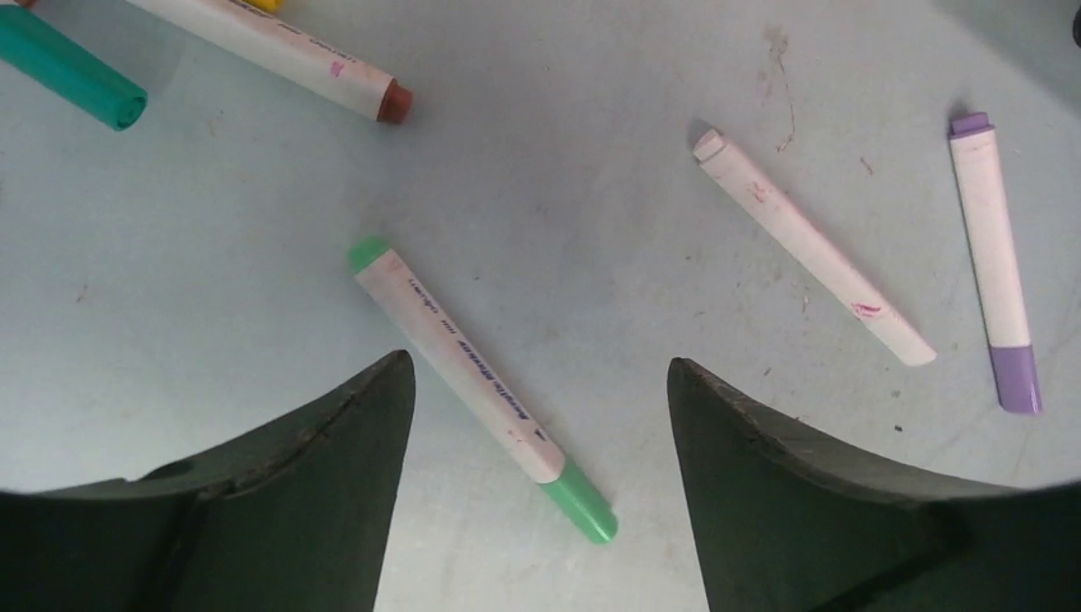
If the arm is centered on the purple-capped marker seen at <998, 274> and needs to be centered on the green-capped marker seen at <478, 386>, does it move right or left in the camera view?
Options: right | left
left
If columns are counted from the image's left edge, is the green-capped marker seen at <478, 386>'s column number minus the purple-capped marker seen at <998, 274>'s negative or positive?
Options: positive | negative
negative
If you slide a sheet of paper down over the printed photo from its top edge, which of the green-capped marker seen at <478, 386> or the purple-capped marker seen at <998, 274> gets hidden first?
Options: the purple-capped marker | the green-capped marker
the purple-capped marker
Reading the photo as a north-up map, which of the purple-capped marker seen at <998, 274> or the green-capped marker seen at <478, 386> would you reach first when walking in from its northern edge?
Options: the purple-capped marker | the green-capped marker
the purple-capped marker
